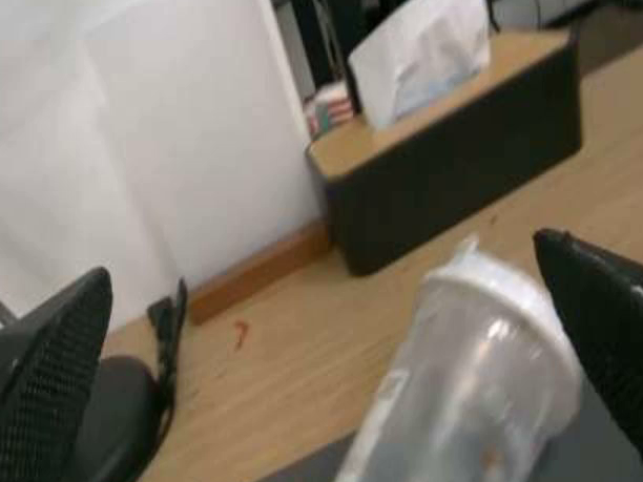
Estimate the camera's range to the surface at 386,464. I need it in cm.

23.3 cm

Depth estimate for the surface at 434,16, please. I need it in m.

0.446 m

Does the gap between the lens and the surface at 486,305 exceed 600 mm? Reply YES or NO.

NO

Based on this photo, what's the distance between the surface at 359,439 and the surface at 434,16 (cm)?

30.1 cm

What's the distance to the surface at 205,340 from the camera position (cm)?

48.3 cm

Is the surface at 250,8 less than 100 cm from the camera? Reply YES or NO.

YES

